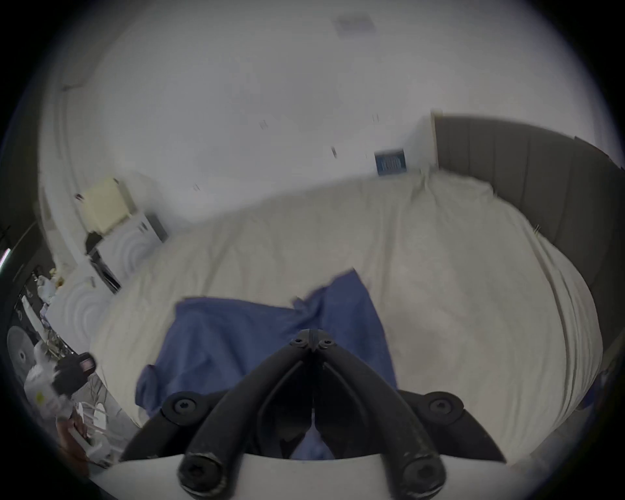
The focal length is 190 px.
**Less than 80 cm between the lens and the spot at pixel (174, 215)?**
no

**How far is the spot at pixel (430, 138) beyond the spot at pixel (450, 280) as seen from the camera?**
50.0 cm more distance.

**Of the spot at pixel (200, 119) and the spot at pixel (224, 304), which has the smaller depth?**
The spot at pixel (224, 304) is closer to the camera.

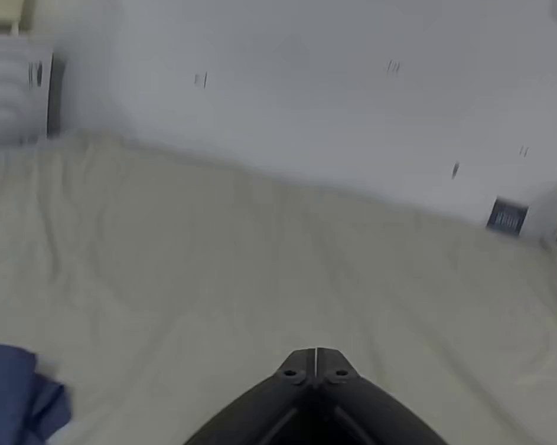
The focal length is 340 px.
**Less than 41 cm between the lens and the spot at pixel (107, 157)?**
no

**Of the spot at pixel (430, 335) and the spot at pixel (546, 43), which has the smaller depth?**
The spot at pixel (430, 335) is closer to the camera.

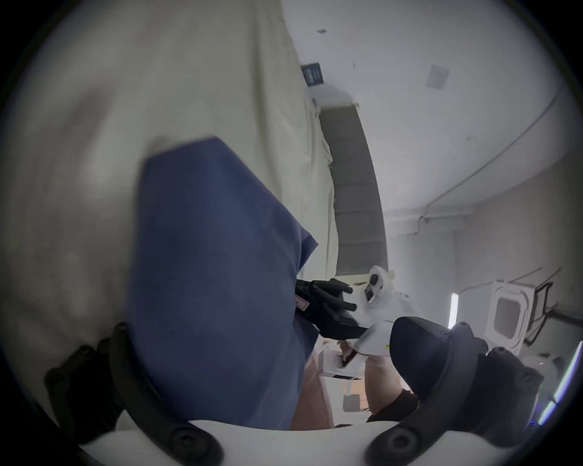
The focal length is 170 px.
**Less than 110 cm between the lens and the spot at pixel (432, 305)?**
no

**Of the spot at pixel (344, 150) and the spot at pixel (273, 169), which has the smaller depth?**
The spot at pixel (273, 169) is closer to the camera.

